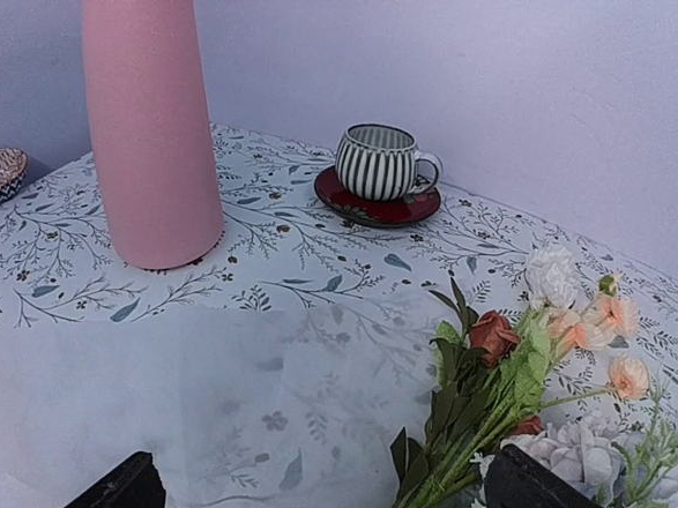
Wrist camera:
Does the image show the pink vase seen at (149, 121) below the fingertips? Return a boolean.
False

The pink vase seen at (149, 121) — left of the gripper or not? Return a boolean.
True

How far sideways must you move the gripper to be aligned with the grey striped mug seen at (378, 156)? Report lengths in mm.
66 millimetres to the right

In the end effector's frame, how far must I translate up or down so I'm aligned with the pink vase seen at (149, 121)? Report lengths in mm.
80 millimetres up

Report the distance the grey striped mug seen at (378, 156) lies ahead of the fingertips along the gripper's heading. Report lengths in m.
0.372 metres

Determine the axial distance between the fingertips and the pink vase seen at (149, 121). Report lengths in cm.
23.7 centimetres

